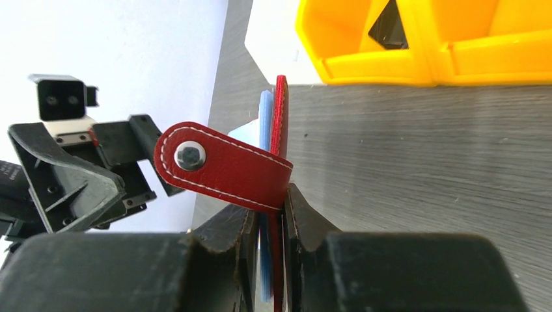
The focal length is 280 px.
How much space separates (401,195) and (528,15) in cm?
14.5

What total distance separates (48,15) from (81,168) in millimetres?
607

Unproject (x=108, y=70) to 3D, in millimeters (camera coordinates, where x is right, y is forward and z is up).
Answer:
(-396, 652, 202)

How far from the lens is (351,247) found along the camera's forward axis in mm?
34

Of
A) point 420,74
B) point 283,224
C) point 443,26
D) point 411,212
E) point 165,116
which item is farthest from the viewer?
point 165,116

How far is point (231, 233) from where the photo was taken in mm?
79

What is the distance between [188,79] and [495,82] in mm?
705

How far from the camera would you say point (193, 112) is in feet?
2.49

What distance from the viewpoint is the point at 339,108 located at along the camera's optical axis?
0.31 m

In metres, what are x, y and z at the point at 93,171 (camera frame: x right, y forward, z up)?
(-0.127, 0.192, -0.010)

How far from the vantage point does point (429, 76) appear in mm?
187

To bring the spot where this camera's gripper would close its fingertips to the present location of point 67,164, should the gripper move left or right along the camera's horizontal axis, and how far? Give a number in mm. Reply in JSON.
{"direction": "left", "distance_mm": 147}

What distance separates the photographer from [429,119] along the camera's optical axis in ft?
0.73

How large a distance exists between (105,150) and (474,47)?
1.018ft

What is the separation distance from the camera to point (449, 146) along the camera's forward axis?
206mm

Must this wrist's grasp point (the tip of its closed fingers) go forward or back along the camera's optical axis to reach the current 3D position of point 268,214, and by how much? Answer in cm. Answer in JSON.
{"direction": "back", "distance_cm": 4.8}

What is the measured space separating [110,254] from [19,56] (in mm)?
776

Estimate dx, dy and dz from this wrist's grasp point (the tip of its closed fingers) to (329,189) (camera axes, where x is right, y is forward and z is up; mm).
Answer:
(60, 158, -19)

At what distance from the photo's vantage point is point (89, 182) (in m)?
0.20

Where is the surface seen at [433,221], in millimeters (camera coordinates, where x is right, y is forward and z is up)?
(116, 208, -48)

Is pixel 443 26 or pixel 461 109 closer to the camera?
pixel 443 26

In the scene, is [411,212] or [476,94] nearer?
[476,94]

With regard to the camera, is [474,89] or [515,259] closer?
[515,259]

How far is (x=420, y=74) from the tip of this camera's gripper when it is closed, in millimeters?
132

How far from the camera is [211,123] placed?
2.276ft

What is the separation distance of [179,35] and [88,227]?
628 millimetres

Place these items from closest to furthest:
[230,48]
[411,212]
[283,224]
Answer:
[283,224] → [411,212] → [230,48]
